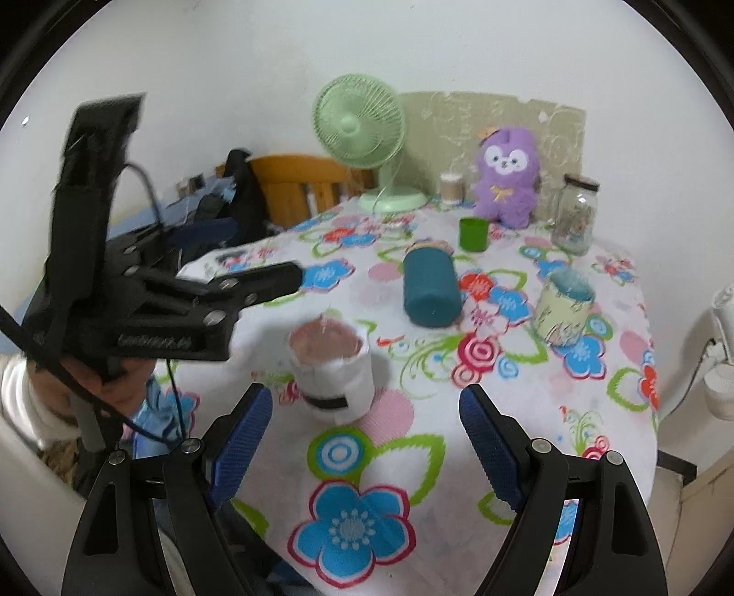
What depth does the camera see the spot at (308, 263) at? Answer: 0.468 m.
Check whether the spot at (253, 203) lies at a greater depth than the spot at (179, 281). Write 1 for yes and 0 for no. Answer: 1
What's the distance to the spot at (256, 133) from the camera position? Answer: 0.936 m.
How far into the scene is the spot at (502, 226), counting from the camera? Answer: 0.520 m.
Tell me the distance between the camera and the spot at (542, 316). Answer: 0.268 m.
